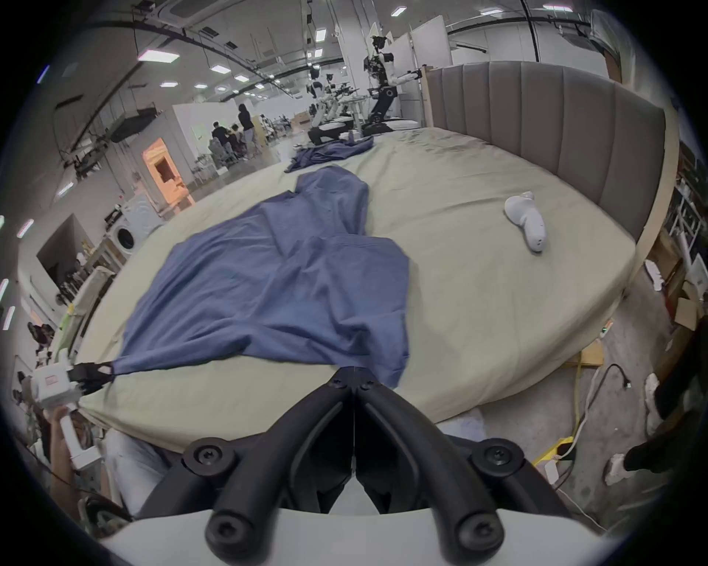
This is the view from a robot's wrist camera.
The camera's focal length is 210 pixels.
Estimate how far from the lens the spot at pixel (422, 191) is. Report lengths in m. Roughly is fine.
0.38m.
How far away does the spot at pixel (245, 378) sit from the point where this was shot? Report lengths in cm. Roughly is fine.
Roughly 19cm from the viewpoint.
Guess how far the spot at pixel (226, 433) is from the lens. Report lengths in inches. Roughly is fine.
Maybe 6in.
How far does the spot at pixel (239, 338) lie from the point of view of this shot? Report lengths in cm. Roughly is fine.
The camera is 21cm from the spot at pixel (239, 338).
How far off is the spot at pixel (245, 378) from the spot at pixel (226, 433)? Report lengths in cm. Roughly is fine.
Approximately 7cm.
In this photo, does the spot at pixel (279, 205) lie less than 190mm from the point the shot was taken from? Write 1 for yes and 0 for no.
0
